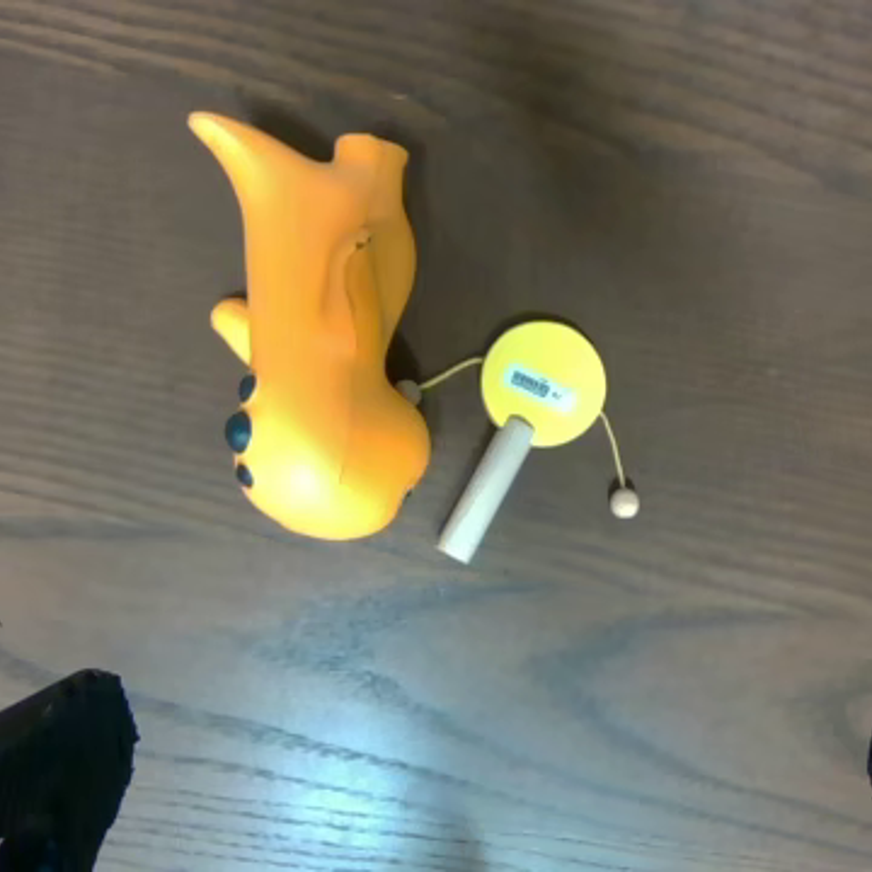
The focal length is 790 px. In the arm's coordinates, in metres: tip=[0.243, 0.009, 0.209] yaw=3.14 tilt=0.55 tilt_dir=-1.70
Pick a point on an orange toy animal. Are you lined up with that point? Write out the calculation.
Orange toy animal: at (325, 432)
Where the gripper would land: (444, 571)
Error right in the picture ≈ -0.040 m
Error up in the picture ≈ 0.050 m
Picture right, in the arm's axes = (cos(yaw), sin(yaw)) = (cos(3.14), sin(3.14)) = (-1.000, 0.002)
Picture up, in the arm's axes = (-sin(yaw), cos(yaw)) = (-0.002, -1.000)
Move = error right · picture right + error up · picture up = -0.040 · (-1.000, 0.002) + 0.050 · (-0.002, -1.000) = (0.040, -0.050) m
Target = tip + move = (0.243, 0.009) + (0.040, -0.050) = (0.283, -0.041) m
Distance to move = √(0.040² + (-0.050)²) = 0.064 m
Lined up (within 0.02 m)? 0.064 ≥ 0.02, so no
